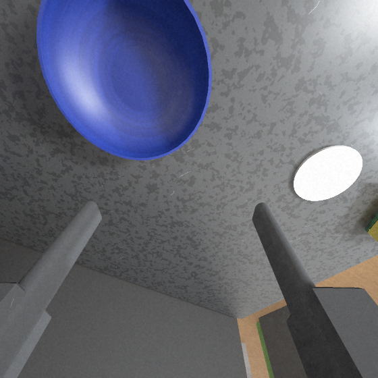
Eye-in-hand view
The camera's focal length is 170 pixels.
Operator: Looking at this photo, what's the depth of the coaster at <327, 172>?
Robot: 26.6 cm
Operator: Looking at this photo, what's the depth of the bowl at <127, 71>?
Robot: 20.0 cm
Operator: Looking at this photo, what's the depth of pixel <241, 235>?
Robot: 35.3 cm
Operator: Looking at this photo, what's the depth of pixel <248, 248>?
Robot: 37.5 cm
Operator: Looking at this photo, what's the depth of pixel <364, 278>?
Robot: 163.1 cm
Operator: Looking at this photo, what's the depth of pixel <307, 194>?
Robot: 28.9 cm
